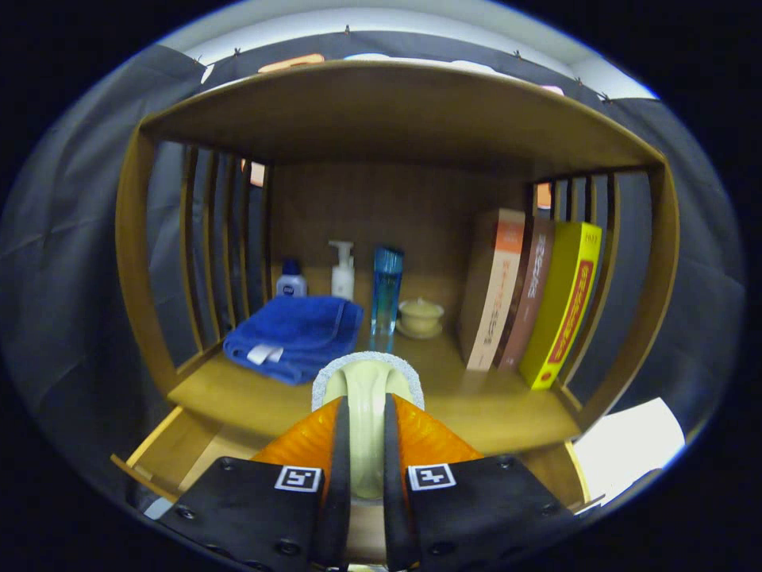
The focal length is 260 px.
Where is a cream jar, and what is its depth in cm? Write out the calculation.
Pixel: (421, 316)
Edge pixels: (397, 316), (442, 321)
Apparent span = √((442 − 397)² + (321 − 316)²) = 45 px
Physical span ≈ 8.5 cm
Distance from the camera = focal length × physical span / apparent span = 260 × 8.5 / 45 = 49.1 cm
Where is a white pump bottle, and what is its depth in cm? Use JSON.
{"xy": [342, 272], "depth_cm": 50.1}
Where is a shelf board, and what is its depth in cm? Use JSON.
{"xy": [398, 111], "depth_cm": 21.4}
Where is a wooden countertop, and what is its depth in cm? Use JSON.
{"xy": [476, 409], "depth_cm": 28.8}
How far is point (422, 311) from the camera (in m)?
0.464
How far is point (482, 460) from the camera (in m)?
0.061
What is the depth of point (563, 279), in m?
0.279
